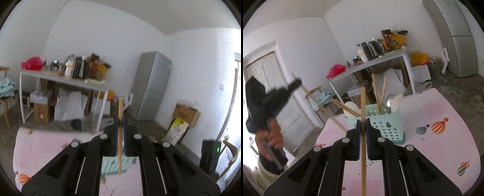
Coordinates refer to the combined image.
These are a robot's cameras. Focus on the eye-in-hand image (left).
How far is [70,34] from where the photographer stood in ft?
5.153

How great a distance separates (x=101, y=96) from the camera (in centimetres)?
193.6

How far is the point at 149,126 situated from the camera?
1.992 m

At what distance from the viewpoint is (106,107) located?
1821mm

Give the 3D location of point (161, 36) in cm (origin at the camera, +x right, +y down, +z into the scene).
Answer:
(128.0, -188.8, 231.3)

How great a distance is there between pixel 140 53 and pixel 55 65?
200.9cm

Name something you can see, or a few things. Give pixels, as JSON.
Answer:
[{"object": "upright chopstick", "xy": [120, 135]}]

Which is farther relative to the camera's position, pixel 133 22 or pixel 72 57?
pixel 133 22

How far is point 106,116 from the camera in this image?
1.788 metres

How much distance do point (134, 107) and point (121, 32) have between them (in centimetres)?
191.6

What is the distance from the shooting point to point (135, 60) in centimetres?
227.3

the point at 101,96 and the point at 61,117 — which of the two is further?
the point at 101,96

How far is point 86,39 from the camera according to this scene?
5.715 feet

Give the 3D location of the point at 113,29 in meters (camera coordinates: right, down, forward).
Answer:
(-0.195, -1.627, 1.861)

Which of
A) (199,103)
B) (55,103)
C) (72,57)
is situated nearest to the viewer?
(72,57)

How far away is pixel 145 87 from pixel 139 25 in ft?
5.908

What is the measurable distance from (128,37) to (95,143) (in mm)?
2500

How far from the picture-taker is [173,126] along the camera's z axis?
4.335 ft
